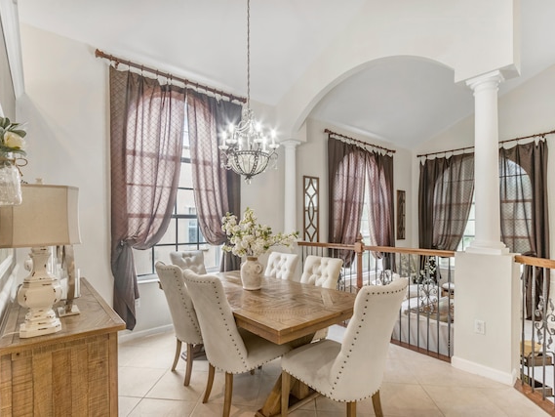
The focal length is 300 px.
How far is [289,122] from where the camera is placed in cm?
469

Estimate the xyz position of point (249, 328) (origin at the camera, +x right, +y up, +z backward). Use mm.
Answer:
(-178, -754, -1912)

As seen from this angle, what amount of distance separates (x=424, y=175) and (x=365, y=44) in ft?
13.3

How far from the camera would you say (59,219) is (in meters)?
1.30

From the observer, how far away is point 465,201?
6106 millimetres

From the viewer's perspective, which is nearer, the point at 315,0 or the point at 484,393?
the point at 484,393

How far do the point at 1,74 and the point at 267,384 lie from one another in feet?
9.50

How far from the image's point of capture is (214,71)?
3.99 m

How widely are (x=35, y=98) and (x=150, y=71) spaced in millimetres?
1192

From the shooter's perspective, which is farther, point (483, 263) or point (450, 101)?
point (450, 101)

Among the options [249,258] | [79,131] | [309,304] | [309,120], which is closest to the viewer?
[309,304]

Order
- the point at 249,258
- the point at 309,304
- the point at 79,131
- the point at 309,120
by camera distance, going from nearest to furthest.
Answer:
the point at 309,304
the point at 249,258
the point at 79,131
the point at 309,120

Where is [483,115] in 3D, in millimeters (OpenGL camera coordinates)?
(1874, 844, -2795)

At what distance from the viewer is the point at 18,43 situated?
6.63ft

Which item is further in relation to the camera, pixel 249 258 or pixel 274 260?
pixel 274 260

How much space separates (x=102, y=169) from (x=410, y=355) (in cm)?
377

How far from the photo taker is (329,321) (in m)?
1.97

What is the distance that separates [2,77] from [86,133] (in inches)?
49.0

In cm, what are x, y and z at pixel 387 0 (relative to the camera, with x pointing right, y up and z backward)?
(124, 234, -345)

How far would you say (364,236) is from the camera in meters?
6.33

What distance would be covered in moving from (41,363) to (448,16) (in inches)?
158

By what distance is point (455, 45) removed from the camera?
9.55ft

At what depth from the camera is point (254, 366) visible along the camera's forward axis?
2.02 m
